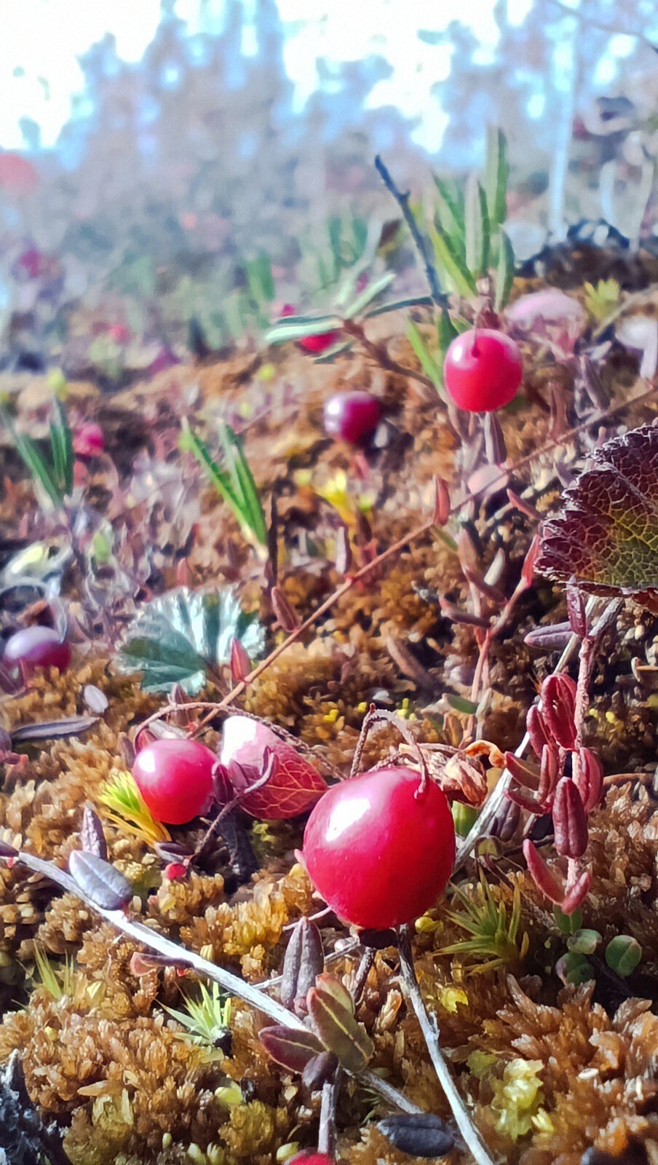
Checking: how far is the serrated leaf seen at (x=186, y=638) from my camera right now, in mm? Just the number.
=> 114
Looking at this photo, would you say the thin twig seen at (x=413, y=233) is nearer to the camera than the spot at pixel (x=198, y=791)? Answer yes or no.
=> no
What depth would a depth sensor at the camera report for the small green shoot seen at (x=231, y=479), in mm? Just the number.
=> 138
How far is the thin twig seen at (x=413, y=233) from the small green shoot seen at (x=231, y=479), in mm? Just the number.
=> 45
